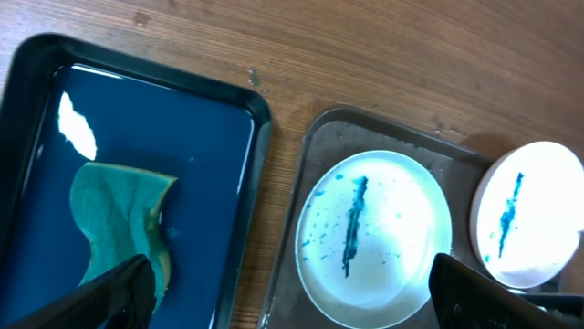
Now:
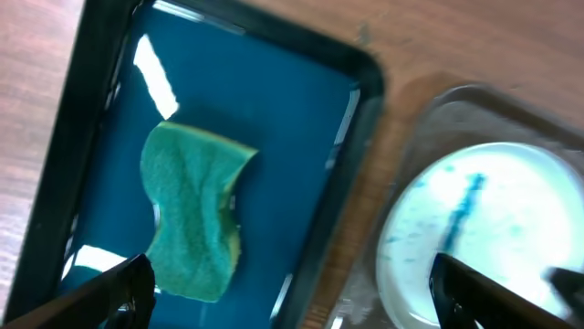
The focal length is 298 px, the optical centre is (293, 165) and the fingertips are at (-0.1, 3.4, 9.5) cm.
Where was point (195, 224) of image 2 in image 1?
[125, 246]
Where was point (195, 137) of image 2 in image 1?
[120, 171]
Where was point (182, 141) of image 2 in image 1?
[108, 175]
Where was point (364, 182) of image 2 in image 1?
[273, 194]
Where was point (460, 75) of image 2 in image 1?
[332, 101]
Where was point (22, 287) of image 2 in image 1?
out of view
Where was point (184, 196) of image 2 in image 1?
[113, 222]
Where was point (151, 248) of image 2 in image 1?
[86, 276]
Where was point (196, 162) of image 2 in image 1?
[123, 192]
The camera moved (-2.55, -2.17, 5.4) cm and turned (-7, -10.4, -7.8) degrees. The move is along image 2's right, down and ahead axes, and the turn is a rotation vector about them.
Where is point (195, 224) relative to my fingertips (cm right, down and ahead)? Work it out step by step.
Match in image 1: (125, 246)
Lens distortion: small
Without the rotation = (125, 246) rotated by (7, 10.4, 7.8) degrees = (187, 186)
Shift in y = 186 - 224 = -38 px
Pixels from centre = 186 - 165 = 21 px
Depth = (focal length * move down - pixels from centre * move ahead) / shift = (298 * (-2.17) - 21 * 5.4) / (-38) = (-646.66 - 113.4) / (-38) = -760.06 / (-38) = 20.0 cm
Right of the camera = (x - centre x) * depth / focal length = (195 - 293) * 20.0 / 298 = -6.6 cm
Down from the camera = (y - centre y) * depth / focal length = (224 - 165) * 20.0 / 298 = 4.0 cm
Offset = (right, down, depth) - fingertips = (-6.6, 4.0, 20.0) - (-0.1, 3.4, 9.5) = (-6.5, 0.6, 10.5) cm
Between the fingers? no
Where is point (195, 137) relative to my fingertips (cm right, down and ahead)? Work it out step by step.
Match in image 1: (120, 171)
Lens distortion: small
Without the rotation = (120, 171) rotated by (7, 10.4, 7.8) degrees = (188, 117)
Shift in y = 117 - 137 = -20 px
Pixels from centre = 117 - 165 = -48 px
Depth = (focal length * move down - pixels from centre * move ahead) / shift = (298 * (-2.17) - (-48) * 5.4) / (-20) = (-646.66 - (-259.2)) / (-20) = -387.46 / (-20) = 19.4 cm
Right of the camera = (x - centre x) * depth / focal length = (195 - 293) * 19.4 / 298 = -6.4 cm
Down from the camera = (y - centre y) * depth / focal length = (137 - 165) * 19.4 / 298 = -1.8 cm
Offset = (right, down, depth) - fingertips = (-6.4, -1.8, 19.4) - (-0.1, 3.4, 9.5) = (-6.3, -5.2, 9.9) cm
Between the fingers? no
